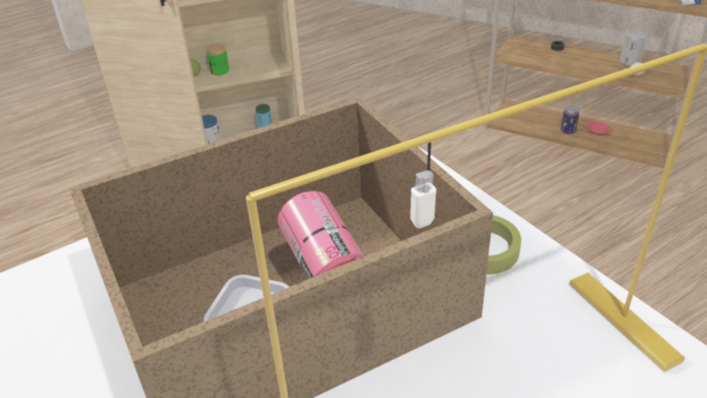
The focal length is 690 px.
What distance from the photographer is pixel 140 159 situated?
2.522 metres

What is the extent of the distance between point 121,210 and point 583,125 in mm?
2269

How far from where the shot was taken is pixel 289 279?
3.029 ft

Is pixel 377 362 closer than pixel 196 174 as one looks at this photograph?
Yes

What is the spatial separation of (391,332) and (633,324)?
0.295 m

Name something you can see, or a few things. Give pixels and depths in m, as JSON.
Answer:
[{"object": "jar", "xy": [316, 234], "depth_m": 0.819}, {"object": "plug", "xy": [423, 200], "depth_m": 0.544}]

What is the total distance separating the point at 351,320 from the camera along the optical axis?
73.6 centimetres

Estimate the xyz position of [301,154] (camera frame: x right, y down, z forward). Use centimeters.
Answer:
(-7.3, -6.2, 95.5)

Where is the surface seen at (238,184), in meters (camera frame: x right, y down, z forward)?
(-0.155, -0.020, 0.930)

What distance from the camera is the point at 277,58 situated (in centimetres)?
261.9

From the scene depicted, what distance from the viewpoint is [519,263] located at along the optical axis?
0.934 meters

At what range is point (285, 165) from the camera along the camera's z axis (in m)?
0.952

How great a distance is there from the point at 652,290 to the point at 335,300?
64.61 inches

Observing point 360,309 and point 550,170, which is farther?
point 550,170

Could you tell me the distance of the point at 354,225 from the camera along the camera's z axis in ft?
3.300

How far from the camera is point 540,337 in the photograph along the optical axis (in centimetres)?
83.3

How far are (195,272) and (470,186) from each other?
436 mm

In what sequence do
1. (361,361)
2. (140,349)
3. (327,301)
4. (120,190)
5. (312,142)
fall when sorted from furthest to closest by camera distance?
(312,142) → (120,190) → (361,361) → (327,301) → (140,349)
